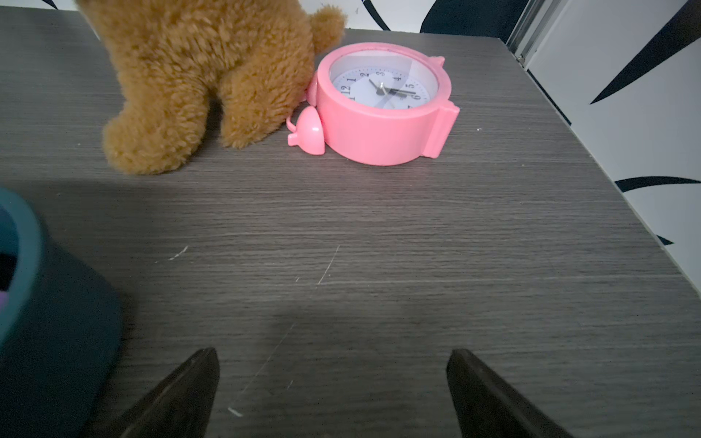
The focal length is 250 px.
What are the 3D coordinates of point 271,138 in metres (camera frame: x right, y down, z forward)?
(-0.057, -0.065, 0.209)

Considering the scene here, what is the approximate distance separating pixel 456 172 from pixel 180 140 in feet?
0.687

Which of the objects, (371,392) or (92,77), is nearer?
(371,392)

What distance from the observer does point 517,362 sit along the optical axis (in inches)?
5.12

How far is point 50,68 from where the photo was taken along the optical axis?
9.88 inches

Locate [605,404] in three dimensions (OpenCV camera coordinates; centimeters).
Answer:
(13.4, 8.6, 12.2)

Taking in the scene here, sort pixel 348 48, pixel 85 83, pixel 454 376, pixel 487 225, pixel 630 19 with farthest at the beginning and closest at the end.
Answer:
pixel 630 19 > pixel 85 83 > pixel 348 48 > pixel 487 225 > pixel 454 376

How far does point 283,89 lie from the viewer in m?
0.191

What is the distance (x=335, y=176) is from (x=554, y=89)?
37.5cm

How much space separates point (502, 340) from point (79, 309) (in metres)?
0.197

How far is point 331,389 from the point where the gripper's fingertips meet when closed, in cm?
3.5

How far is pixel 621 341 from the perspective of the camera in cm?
14.0

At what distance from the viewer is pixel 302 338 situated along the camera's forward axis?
130 millimetres

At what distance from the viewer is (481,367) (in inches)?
3.05

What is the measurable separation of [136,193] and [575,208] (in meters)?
0.327

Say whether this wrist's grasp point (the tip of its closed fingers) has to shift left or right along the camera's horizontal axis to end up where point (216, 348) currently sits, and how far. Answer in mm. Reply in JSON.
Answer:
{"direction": "left", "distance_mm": 63}

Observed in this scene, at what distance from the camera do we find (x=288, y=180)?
186mm

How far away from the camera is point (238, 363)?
4.80 inches

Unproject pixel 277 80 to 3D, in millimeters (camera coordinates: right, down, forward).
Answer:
(-46, -98, 184)

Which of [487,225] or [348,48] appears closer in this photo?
[487,225]

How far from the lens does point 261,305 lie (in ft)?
0.451

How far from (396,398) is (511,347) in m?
0.070

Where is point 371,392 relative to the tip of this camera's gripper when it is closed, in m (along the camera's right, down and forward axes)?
(0.015, 0.027, 0.024)

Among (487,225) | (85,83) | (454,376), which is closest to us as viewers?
(454,376)

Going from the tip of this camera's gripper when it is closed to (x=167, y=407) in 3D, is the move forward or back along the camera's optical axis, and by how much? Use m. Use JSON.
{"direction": "back", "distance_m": 0.027}

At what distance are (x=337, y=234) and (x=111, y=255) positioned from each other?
13.8cm

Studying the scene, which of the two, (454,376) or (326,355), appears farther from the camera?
(326,355)
